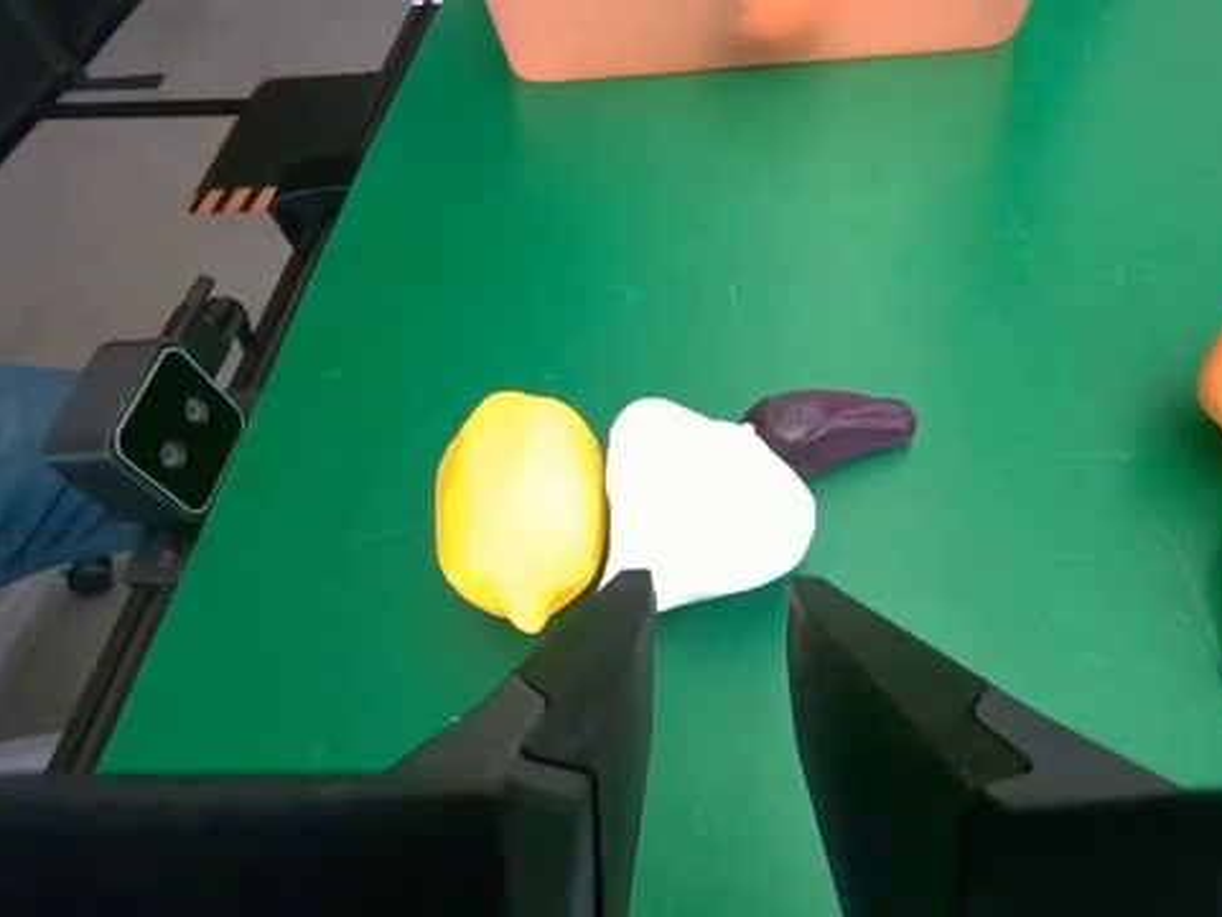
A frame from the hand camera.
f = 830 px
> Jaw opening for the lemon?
4.6 centimetres
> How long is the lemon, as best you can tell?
6.5 centimetres
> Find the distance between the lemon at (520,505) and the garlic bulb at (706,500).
4.7 centimetres
